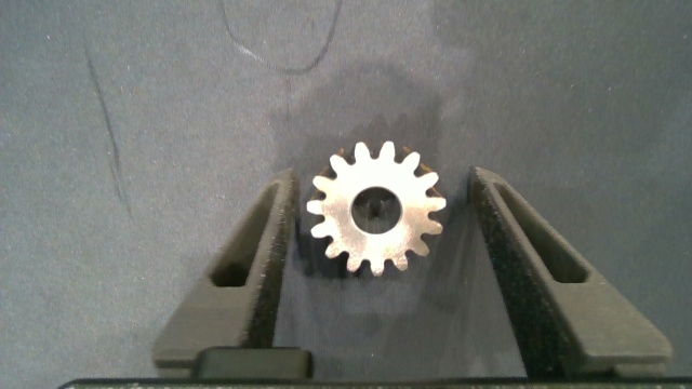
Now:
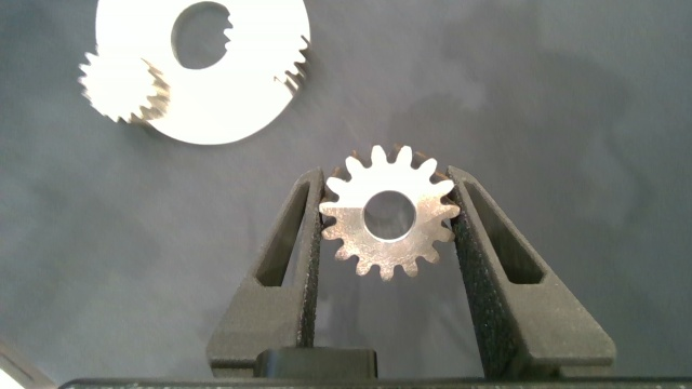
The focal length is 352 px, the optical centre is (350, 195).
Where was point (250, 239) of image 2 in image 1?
[106, 129]
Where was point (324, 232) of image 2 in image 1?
on the gripper
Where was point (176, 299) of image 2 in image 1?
[4, 254]
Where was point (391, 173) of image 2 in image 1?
moved
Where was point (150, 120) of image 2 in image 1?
out of view
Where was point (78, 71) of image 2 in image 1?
out of view
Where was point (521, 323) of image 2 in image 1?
on the gripper
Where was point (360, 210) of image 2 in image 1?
moved
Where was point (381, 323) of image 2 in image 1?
hidden
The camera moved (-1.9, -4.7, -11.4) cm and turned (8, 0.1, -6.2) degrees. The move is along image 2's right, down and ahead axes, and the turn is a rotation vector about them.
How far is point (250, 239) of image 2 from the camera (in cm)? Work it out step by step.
Match in image 1: (106, 129)
Lens distortion: small
With the camera's turn undone = (106, 129) rotated by (-8, -0.1, 6.2) degrees = (116, 153)
Disparity in x = 116 - 250 = -134 px
Pixels from centre = 116 - 350 = -234 px
Depth = (focal length × move right - pixels from centre × move ahead) / disparity = (352 × (-1.9) - (-234) × (-11.4)) / (-134) = (-668.8 - 2667.6) / (-134) = -3336.4 / (-134) = 24.9 cm
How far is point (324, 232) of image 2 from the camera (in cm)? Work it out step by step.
Match in image 1: it moves with the camera, so can't triangulate
Estimated depth ≈ 10.6 cm
